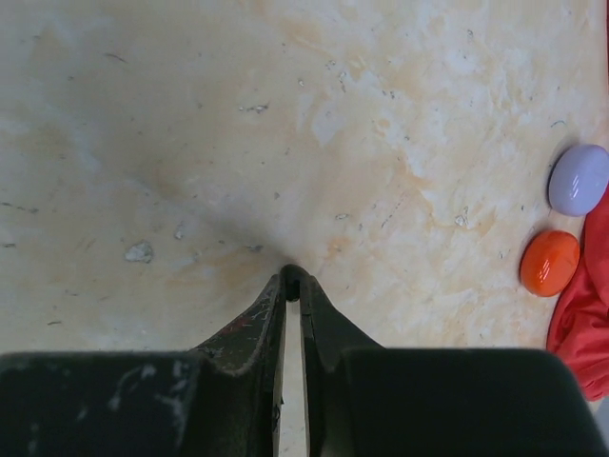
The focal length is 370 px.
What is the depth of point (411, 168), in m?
0.182
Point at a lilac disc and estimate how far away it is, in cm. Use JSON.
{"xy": [580, 175], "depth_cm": 23.8}
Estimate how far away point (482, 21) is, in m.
0.179
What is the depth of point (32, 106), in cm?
10.2
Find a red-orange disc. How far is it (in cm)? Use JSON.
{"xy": [550, 257], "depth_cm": 24.9}
